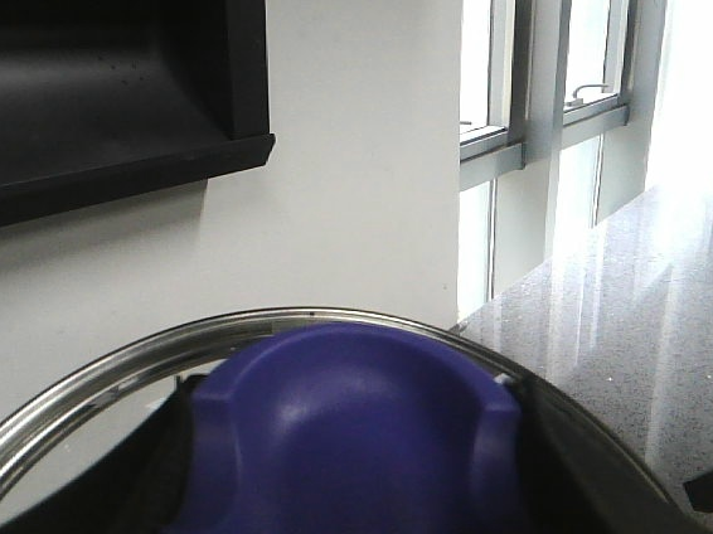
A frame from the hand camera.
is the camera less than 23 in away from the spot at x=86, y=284 Yes
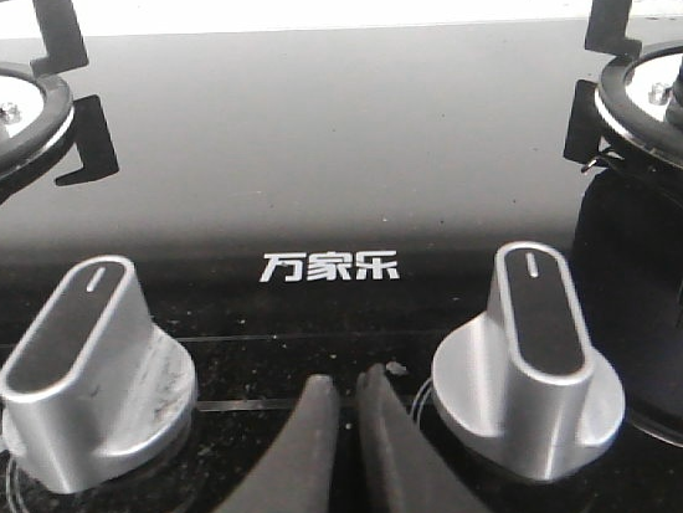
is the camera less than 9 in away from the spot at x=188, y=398 Yes
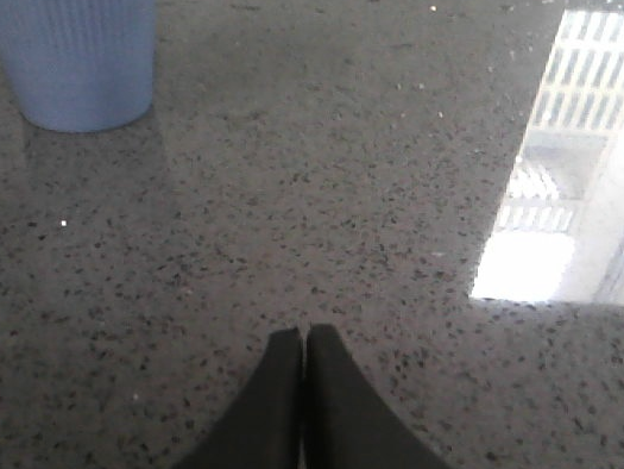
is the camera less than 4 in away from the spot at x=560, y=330 No
